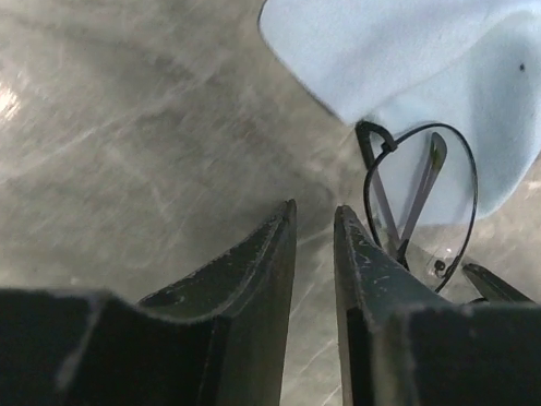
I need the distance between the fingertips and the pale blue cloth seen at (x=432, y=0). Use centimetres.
Around 7.3 cm, I'd say.
